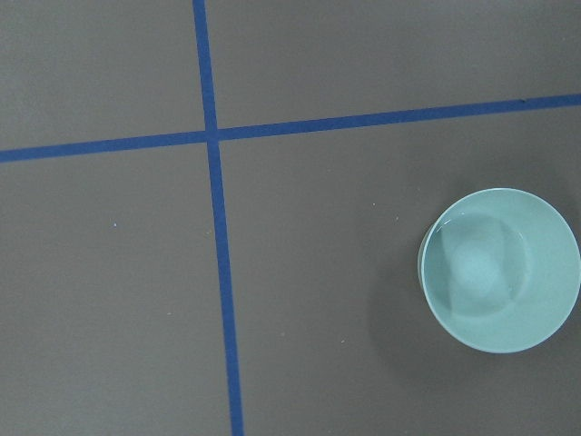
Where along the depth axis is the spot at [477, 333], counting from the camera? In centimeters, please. 34.7 cm.
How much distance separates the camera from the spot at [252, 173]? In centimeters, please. 35.9 cm.
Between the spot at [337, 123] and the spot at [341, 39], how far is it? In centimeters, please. 7.3 cm.
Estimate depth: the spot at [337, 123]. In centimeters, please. 36.2 cm.
